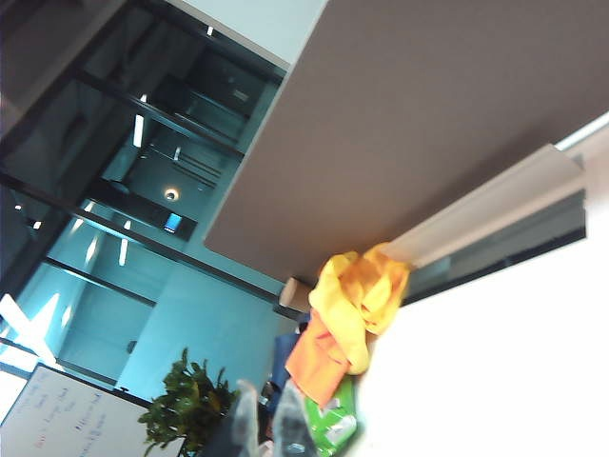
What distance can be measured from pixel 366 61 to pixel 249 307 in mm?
2693

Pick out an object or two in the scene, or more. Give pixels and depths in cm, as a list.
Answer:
- yellow-orange cloth (353, 305): 77.8 cm

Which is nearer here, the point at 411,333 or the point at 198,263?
the point at 411,333

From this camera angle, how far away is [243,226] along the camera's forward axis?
0.912m

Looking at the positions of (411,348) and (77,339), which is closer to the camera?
(411,348)

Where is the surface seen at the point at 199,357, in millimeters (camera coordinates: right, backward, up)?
(-729, -2861, -859)

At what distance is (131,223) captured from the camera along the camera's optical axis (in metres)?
4.668

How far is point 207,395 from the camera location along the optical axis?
2.908ft

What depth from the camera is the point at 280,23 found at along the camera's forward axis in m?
1.883

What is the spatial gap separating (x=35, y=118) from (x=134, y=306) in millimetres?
1853

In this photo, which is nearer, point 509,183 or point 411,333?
point 509,183

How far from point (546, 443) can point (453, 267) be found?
0.292 m

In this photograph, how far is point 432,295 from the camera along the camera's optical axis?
0.666 m

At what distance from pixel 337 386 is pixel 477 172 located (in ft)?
1.319

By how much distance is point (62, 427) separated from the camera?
219.7 cm

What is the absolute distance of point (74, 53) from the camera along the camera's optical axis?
3191mm

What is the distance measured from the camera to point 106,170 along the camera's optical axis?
482.0 cm

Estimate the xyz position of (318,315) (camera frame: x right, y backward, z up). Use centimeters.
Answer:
(1.6, -81.0, -16.6)
